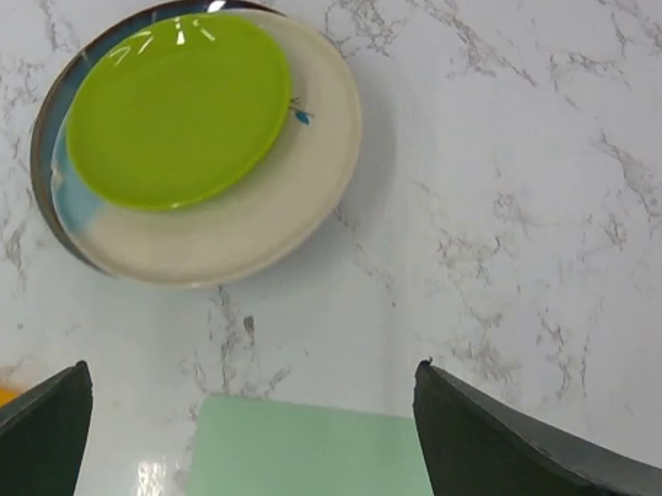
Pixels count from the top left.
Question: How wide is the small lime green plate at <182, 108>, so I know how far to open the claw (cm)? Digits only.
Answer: 14.9

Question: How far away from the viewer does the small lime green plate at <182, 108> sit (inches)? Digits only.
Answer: 14.4

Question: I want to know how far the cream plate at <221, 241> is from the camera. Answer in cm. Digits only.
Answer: 34.2

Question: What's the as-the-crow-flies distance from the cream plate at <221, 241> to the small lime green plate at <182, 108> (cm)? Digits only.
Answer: 9.6

